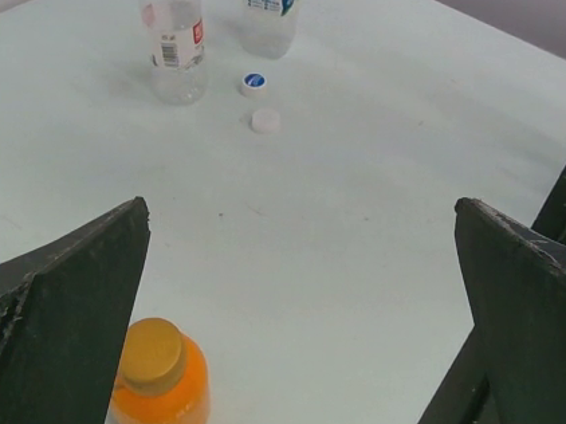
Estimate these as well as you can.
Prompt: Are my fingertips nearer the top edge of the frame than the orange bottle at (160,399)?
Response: Yes.

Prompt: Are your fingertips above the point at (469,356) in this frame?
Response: Yes.

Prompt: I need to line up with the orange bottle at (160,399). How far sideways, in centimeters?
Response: Left: 8.7cm.

